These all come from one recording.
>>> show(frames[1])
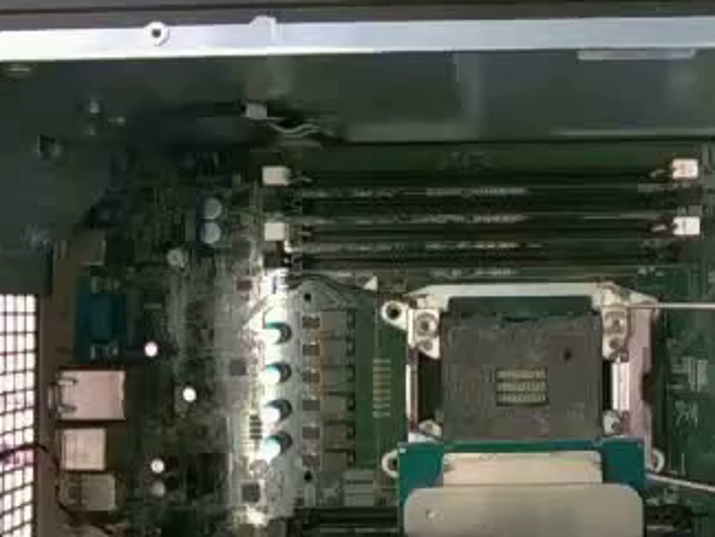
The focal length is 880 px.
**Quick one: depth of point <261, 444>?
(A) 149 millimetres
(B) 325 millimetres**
B

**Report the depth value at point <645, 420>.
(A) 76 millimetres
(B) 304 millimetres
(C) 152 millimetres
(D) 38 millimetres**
B

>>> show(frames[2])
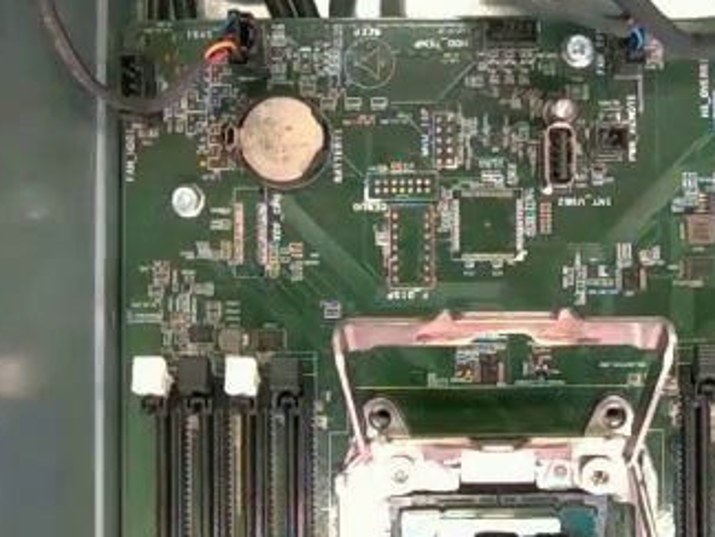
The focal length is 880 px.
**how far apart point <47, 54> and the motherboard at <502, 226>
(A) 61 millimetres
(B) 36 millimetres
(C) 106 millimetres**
C

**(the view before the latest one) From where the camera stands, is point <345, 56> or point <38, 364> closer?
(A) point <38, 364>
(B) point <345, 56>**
B

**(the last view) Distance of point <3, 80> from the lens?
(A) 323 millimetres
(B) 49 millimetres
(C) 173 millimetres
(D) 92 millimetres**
C

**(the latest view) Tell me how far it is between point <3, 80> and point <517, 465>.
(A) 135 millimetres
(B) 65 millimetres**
A

